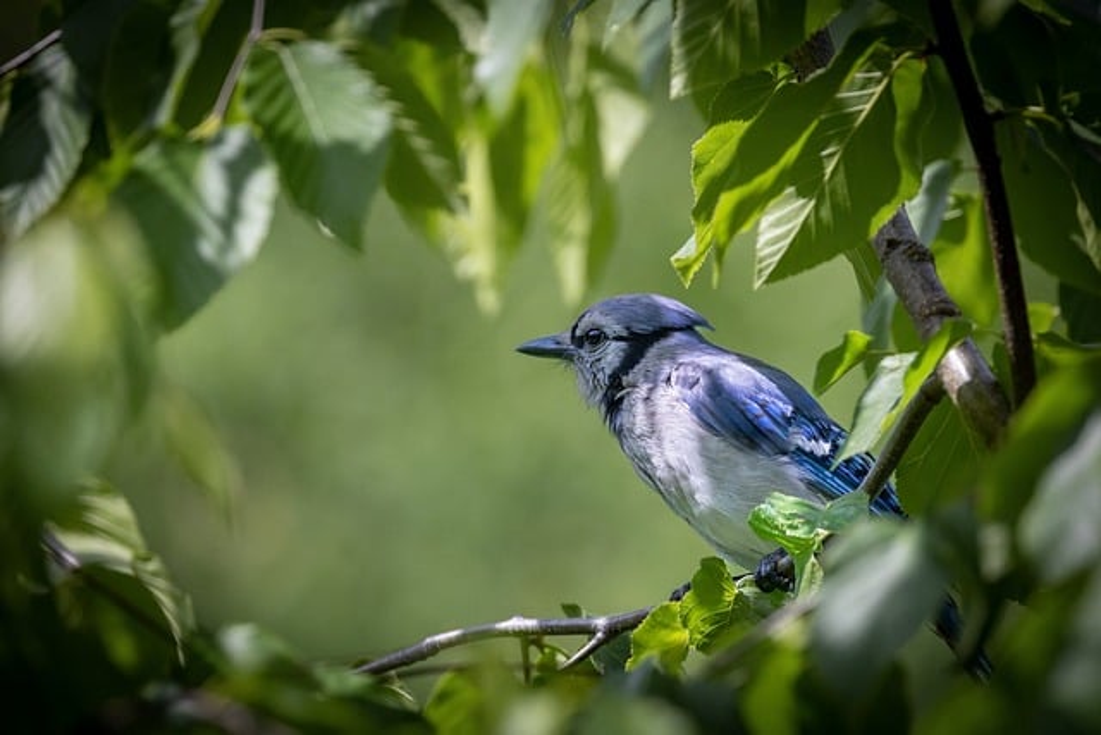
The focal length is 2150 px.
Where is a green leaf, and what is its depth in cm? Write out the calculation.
Position in the image: (812, 162)
Endpoints: (699, 253), (922, 67)
Size in pixels = √((922 − 699)² + (253 − 67)²) = 290 px
True size ≈ 12.8 cm
Distance from the camera = focal length × true size / size in pixels = 2150 × 12.8 / 290 = 94.9 cm
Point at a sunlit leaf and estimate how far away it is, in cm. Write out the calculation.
Position in the image: (847, 171)
Endpoints: (759, 284), (917, 61)
Size in pixels = √((917 − 759)² + (284 − 61)²) = 273 px
True size ≈ 12.1 cm
Distance from the camera = focal length × true size / size in pixels = 2150 × 12.1 / 273 = 95.3 cm
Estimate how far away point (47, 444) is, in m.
0.735
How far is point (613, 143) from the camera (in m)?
1.029
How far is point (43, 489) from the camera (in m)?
0.735
